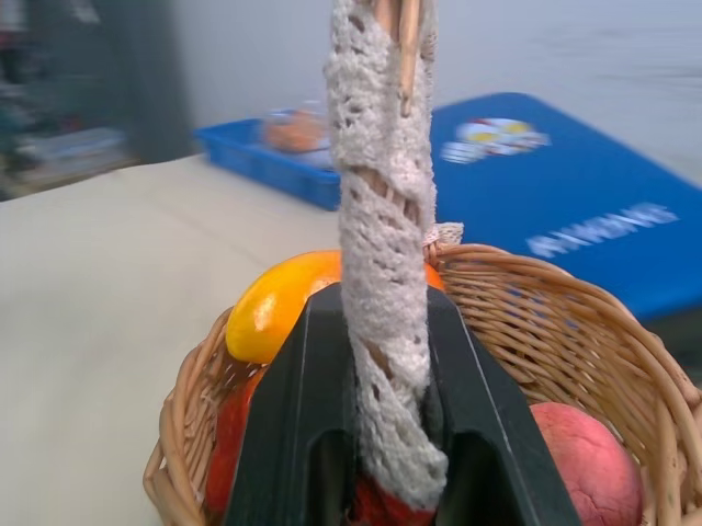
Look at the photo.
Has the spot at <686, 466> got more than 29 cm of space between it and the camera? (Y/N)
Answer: N
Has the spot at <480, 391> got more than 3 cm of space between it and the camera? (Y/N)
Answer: Y
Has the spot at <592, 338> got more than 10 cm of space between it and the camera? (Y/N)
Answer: Y
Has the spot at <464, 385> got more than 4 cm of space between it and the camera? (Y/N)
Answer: Y
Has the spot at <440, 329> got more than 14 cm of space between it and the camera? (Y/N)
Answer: N
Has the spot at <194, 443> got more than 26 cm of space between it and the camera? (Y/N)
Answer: N
